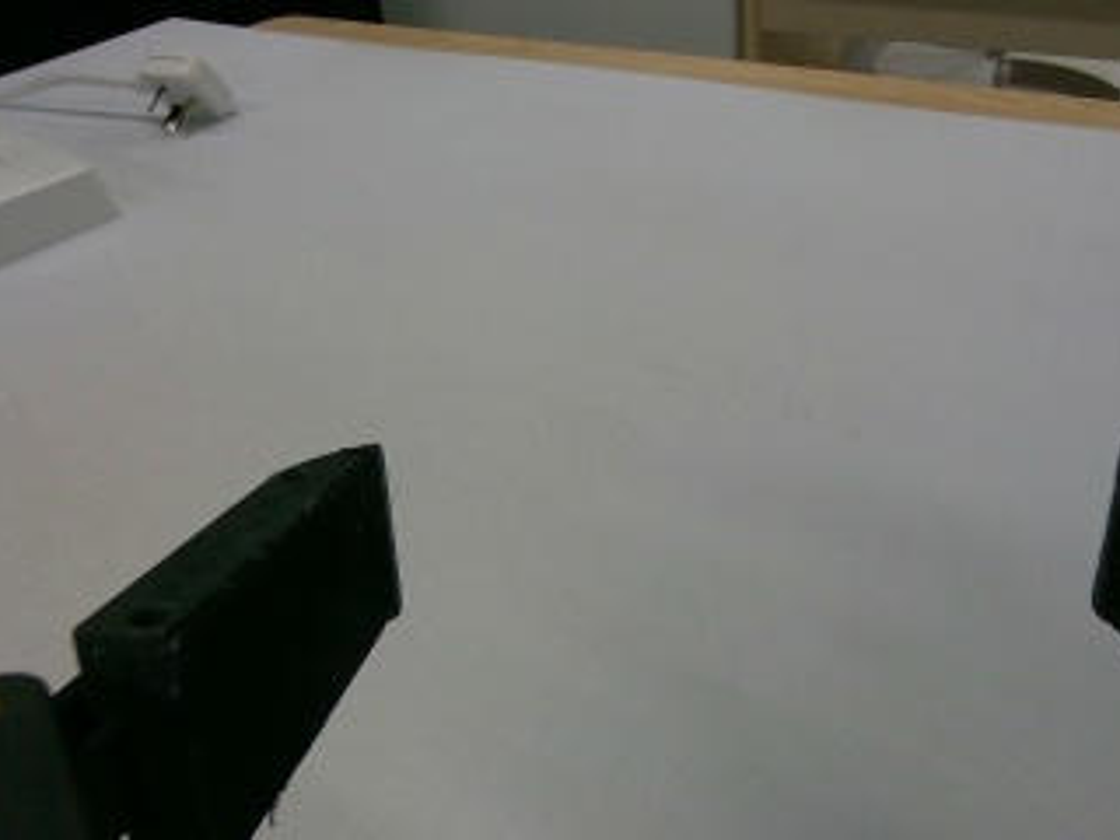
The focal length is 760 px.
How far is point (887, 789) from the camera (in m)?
0.14
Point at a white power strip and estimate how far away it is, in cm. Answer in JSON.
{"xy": [22, 197], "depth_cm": 31.9}
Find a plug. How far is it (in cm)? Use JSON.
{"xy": [197, 96], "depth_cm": 41.5}
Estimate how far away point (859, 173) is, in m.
0.33
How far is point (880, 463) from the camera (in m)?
0.20
